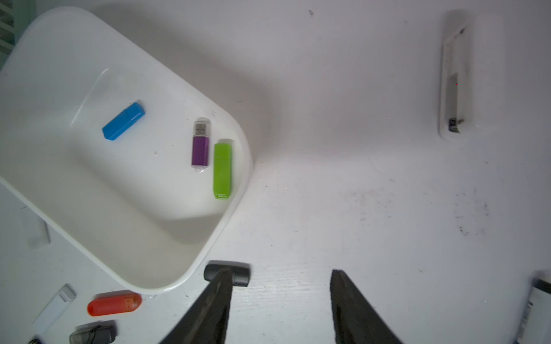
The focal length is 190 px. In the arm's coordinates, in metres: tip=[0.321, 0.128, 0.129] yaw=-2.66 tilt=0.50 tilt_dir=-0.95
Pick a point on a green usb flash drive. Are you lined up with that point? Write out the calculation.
Green usb flash drive: at (222, 148)
Where the gripper would land: (283, 223)
Gap right in the image ≈ -0.068 m
Gap up in the image ≈ 0.077 m
Image right, in the arm's axes = (cos(yaw), sin(yaw)) = (cos(-2.66), sin(-2.66)) = (-0.886, -0.463)
Image up, in the arm's axes = (-sin(yaw), cos(yaw)) = (0.463, -0.886)
Move = gap right × image right + gap up × image up = -0.068 × (-0.886, -0.463) + 0.077 × (0.463, -0.886) = (0.096, -0.037) m
Goal = tip + move = (0.321, 0.128) + (0.096, -0.037) = (0.417, 0.091) m
Length of the move = √(0.096² + (-0.037)²) = 0.103 m
Lined up (within 0.02 m)? 0.103 ≥ 0.02, so no
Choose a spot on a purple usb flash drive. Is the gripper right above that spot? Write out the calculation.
Purple usb flash drive: at (201, 125)
Where the gripper would land: (283, 223)
Gap right in the image ≈ -0.093 m
Gap up in the image ≈ 0.102 m
Image right, in the arm's axes = (cos(yaw), sin(yaw)) = (cos(-2.66), sin(-2.66)) = (-0.886, -0.463)
Image up, in the arm's axes = (-sin(yaw), cos(yaw)) = (0.463, -0.886)
Move = gap right × image right + gap up × image up = -0.093 × (-0.886, -0.463) + 0.102 × (0.463, -0.886) = (0.130, -0.047) m
Goal = tip + move = (0.321, 0.128) + (0.130, -0.047) = (0.451, 0.081) m
Length of the move = √(0.130² + (-0.047)²) = 0.138 m
Lined up (within 0.02 m)? 0.138 ≥ 0.02, so no
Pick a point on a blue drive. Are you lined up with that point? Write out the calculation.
Blue drive: at (133, 112)
Where the gripper would land: (283, 223)
Gap right in the image ≈ -0.176 m
Gap up in the image ≈ 0.115 m
Image right, in the arm's axes = (cos(yaw), sin(yaw)) = (cos(-2.66), sin(-2.66)) = (-0.886, -0.463)
Image up, in the arm's axes = (-sin(yaw), cos(yaw)) = (0.463, -0.886)
Move = gap right × image right + gap up × image up = -0.176 × (-0.886, -0.463) + 0.115 × (0.463, -0.886) = (0.209, -0.020) m
Goal = tip + move = (0.321, 0.128) + (0.209, -0.020) = (0.530, 0.108) m
Length of the move = √(0.209² + (-0.020)²) = 0.210 m
Lined up (within 0.02 m)? 0.210 ≥ 0.02, so no
